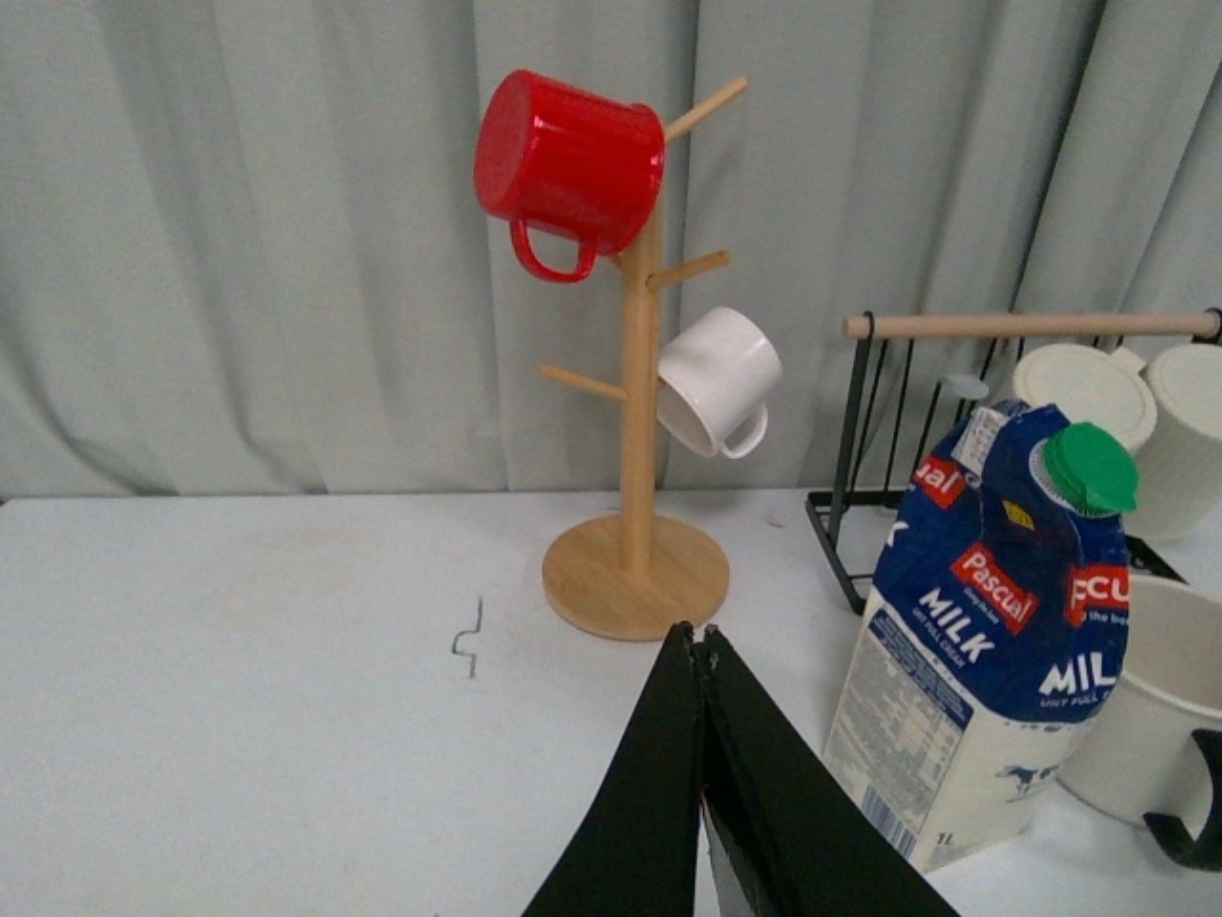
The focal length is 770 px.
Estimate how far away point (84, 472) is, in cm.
59.0
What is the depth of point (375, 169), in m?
0.451
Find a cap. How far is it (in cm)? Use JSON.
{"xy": [1093, 469], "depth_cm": 25.0}
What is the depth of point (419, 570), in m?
0.533
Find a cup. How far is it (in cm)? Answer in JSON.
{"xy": [718, 371], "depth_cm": 44.4}
